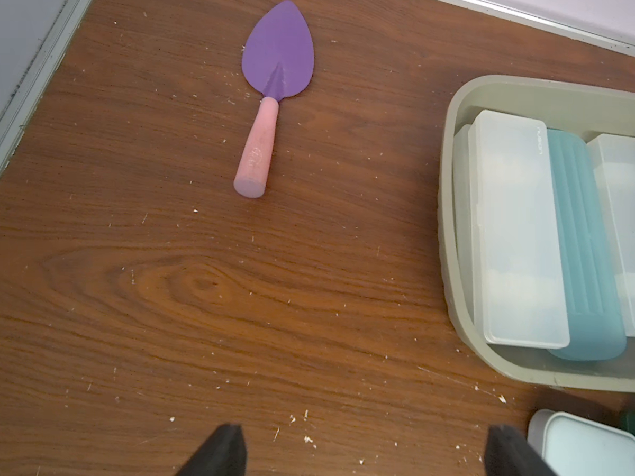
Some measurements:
### With 20 cm more along my pointing direction, would I still be short of the spatula? (Y/N)
Y

### How big is the sideways gap from the hand to the pink handle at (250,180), and which way? Measure in centimetres. Round it. Count right as positive.
-10

### aim check on the spatula, tolerance 5 cm
(Y/N)
N

### does the gripper need to shift right to line up with the pale blue case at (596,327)
(Y/N)
Y

### Moving forward 10 cm along where it's aimed, does the hand stay short of the pink handle? (Y/N)
Y

